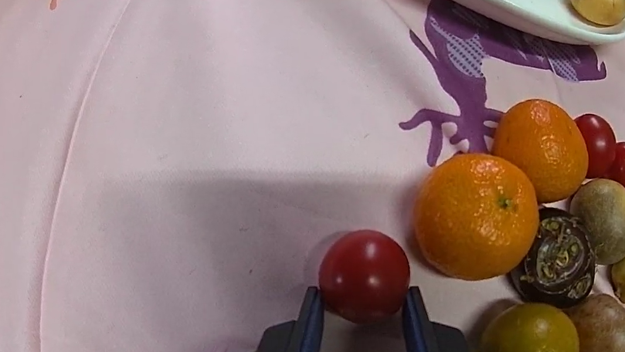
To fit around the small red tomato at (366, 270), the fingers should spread 2.9 cm.
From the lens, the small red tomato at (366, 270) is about 11.1 cm away.
